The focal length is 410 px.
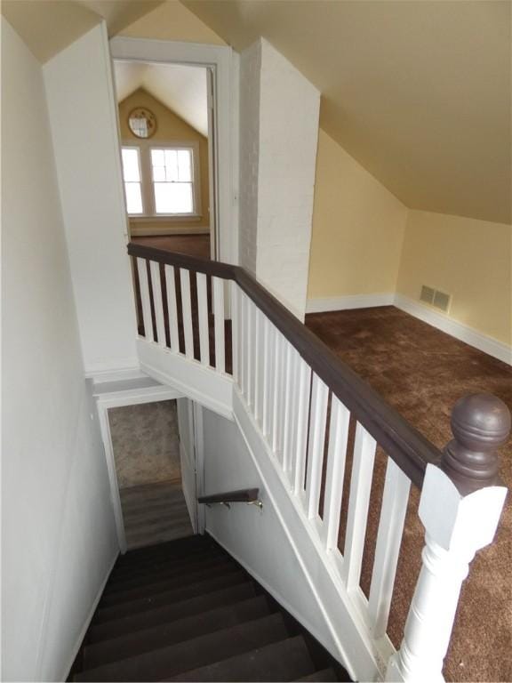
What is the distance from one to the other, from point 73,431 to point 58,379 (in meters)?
0.52

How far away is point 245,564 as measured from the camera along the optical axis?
125 inches

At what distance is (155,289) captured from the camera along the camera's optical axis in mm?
2871

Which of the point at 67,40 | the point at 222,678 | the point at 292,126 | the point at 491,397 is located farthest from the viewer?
the point at 292,126

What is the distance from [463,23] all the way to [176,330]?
2253mm

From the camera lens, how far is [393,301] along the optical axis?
4395 millimetres

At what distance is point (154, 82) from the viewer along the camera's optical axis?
6.19 metres

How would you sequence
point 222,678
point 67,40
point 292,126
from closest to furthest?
point 222,678
point 67,40
point 292,126

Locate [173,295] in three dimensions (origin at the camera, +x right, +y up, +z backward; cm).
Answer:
(-56, 31, -280)

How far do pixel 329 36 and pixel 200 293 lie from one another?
5.16 feet

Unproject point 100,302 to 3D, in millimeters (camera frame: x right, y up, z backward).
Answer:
(-1162, 290, -3092)

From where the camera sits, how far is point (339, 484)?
130 cm

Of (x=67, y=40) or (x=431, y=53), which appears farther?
(x=67, y=40)

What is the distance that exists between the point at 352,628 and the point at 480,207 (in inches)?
116

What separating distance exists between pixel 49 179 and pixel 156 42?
4.52 ft

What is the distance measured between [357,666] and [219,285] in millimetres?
1841

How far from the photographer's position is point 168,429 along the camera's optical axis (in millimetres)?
6684

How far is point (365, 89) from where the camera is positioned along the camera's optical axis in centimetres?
253

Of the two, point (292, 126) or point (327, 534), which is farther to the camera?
point (292, 126)

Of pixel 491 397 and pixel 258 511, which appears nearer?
pixel 491 397

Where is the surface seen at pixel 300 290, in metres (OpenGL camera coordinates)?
(0.35, 0.41, -3.27)

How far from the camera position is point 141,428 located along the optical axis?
6496 mm

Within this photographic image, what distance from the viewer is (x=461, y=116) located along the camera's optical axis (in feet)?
7.20
